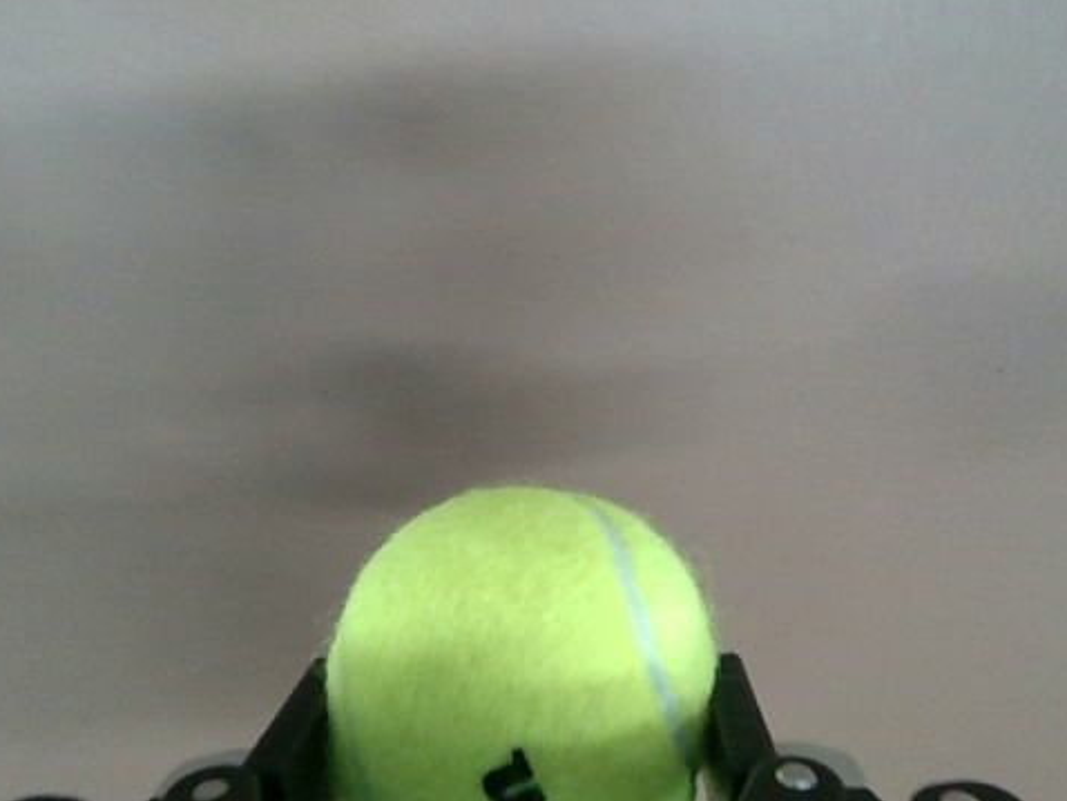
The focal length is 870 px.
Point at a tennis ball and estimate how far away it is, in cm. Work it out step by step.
Pixel: (521, 663)
Opposite edges: (329, 697), (708, 697)
Size in pixels = 708 - 329 = 379 px
Physical size: about 5.9 cm
Distance from the camera = focal length * physical size / size in pixels = 870 * 5.9 / 379 = 13.5 cm
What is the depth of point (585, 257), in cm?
28.5
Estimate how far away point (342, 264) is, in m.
0.290
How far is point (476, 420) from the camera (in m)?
0.311
